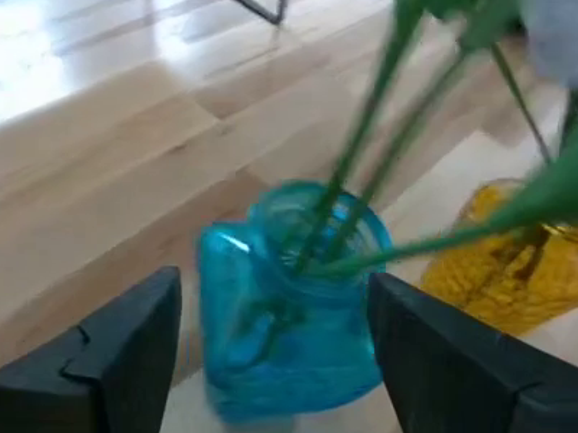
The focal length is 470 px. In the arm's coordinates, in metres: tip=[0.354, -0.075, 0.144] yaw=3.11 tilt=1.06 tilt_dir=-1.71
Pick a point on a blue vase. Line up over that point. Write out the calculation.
Blue vase: at (292, 312)
Where the gripper would land: (227, 403)
Error right in the image ≈ 0.015 m
Error up in the image ≈ 0.017 m
Image right, in the arm's axes = (cos(yaw), sin(yaw)) = (cos(3.11), sin(3.11)) = (-1.000, 0.032)
Image up, in the arm's axes = (-sin(yaw), cos(yaw)) = (-0.032, -1.000)
Move = error right · image right + error up · image up = 0.015 · (-1.000, 0.032) + 0.017 · (-0.032, -1.000) = (-0.016, -0.017) m
Target = tip + move = (0.354, -0.075) + (-0.016, -0.017) = (0.338, -0.092) m
Length of the move = √((-0.016)² + (-0.017)²) = 0.023 m
Lined up already (within 0.02 m)? 0.023 ≥ 0.02, so no
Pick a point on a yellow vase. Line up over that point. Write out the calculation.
Yellow vase: at (525, 259)
Where the gripper would land: (227, 403)
Error right in the image ≈ 0.146 m
Error up in the image ≈ 0.075 m
Image right, in the arm's axes = (cos(yaw), sin(yaw)) = (cos(3.11), sin(3.11)) = (-1.000, 0.032)
Image up, in the arm's axes = (-sin(yaw), cos(yaw)) = (-0.032, -1.000)
Move = error right · image right + error up · image up = 0.146 · (-1.000, 0.032) + 0.075 · (-0.032, -1.000) = (-0.148, -0.070) m
Target = tip + move = (0.354, -0.075) + (-0.148, -0.070) = (0.206, -0.145) m
Length of the move = √((-0.148)² + (-0.070)²) = 0.164 m
Lined up already (within 0.02 m)? 0.164 ≥ 0.02, so no
